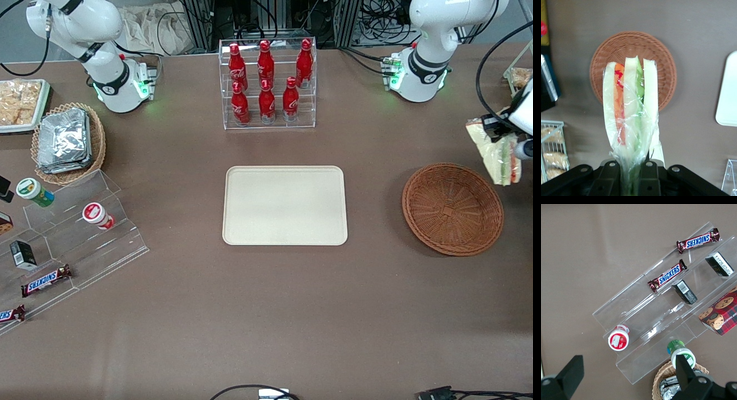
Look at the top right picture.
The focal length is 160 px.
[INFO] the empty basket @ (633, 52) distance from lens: 54.3 cm.
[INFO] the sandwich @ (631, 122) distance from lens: 13.2 cm.
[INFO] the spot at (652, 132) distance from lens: 13.3 cm.
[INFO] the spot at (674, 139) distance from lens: 63.4 cm.
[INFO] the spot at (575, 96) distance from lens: 65.0 cm.
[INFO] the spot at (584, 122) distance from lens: 68.0 cm.
